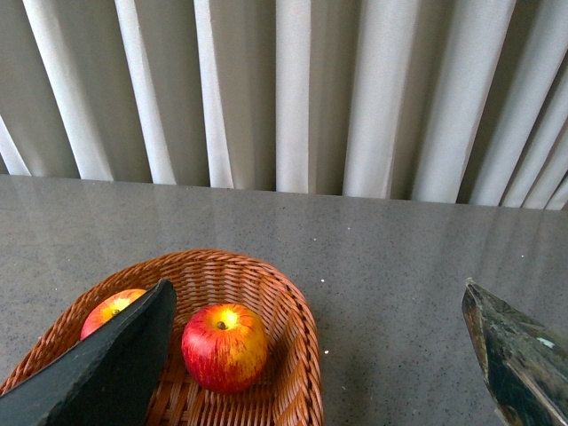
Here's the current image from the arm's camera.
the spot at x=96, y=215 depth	0.625 m
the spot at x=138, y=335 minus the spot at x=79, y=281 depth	-0.397 m
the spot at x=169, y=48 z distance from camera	0.580 m
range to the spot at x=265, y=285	0.377 m
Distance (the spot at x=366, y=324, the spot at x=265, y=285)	0.131 m
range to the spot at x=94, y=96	0.637 m
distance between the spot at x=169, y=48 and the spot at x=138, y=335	0.608 m
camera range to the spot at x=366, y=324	0.411 m
